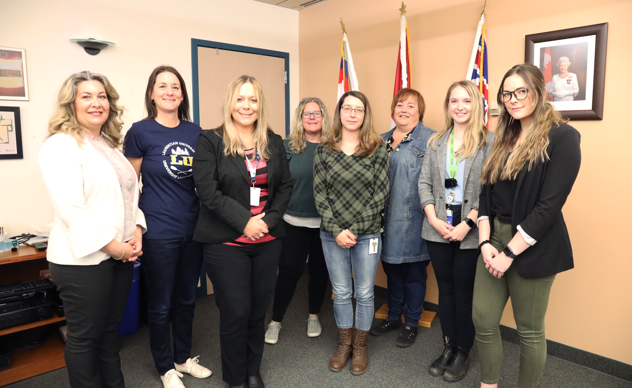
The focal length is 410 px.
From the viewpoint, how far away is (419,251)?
2.73 m

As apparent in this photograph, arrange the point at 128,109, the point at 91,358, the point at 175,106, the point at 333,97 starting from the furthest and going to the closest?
1. the point at 333,97
2. the point at 128,109
3. the point at 175,106
4. the point at 91,358

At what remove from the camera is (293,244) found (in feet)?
9.05

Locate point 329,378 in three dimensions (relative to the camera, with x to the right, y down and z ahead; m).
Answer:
(0.08, 1.08, 2.40)

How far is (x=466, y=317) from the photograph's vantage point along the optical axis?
2.32 meters

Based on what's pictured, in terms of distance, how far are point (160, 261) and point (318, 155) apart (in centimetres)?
105

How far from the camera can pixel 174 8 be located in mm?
3525

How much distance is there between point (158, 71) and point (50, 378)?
6.18 feet

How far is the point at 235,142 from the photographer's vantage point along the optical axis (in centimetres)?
202

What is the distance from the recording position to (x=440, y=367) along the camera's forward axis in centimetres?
244

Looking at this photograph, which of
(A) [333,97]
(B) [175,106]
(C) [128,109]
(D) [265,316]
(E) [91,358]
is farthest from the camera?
(A) [333,97]

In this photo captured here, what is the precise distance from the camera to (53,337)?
279cm

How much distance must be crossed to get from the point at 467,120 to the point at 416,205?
625mm

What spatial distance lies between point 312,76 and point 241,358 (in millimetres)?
3106

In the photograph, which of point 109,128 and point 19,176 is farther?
point 19,176

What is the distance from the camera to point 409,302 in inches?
113

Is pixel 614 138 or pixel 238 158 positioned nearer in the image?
pixel 238 158

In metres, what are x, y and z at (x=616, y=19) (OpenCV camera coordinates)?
(1.73, -1.00, 2.34)

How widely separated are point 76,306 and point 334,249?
4.30 ft

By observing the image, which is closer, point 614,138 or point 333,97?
point 614,138

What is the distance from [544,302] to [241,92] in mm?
1706

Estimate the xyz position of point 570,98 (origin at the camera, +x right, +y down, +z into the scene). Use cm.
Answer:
(157, -59, 251)

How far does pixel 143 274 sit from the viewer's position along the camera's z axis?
123 inches
